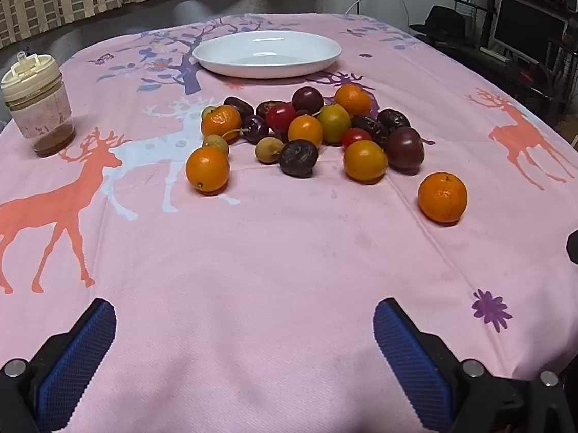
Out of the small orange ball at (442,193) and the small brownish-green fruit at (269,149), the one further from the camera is the small brownish-green fruit.
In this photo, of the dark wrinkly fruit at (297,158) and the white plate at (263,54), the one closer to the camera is the dark wrinkly fruit.
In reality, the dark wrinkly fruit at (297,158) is 32 mm wide.
